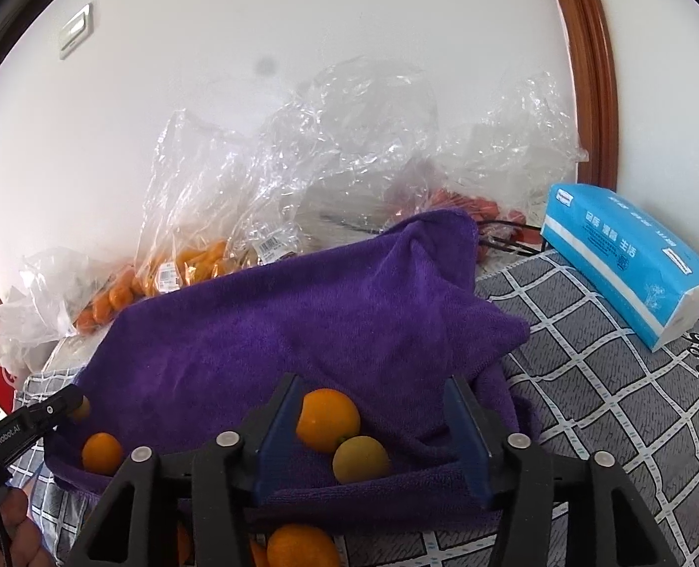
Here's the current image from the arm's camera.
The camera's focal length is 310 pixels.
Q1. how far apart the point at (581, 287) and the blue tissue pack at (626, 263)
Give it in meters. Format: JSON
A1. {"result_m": 0.043}

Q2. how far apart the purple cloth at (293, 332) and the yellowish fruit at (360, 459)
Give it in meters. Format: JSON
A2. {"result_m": 0.130}

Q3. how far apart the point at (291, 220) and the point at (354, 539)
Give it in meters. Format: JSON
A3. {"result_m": 0.265}

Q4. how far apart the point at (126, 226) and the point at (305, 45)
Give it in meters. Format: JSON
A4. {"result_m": 0.386}

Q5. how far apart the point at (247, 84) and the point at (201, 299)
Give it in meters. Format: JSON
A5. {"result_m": 0.280}

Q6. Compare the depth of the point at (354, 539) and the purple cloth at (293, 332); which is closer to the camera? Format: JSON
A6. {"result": "point at (354, 539)"}

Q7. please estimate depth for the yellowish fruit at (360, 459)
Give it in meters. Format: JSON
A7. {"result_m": 0.116}

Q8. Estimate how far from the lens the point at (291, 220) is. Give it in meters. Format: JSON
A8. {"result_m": 0.292}

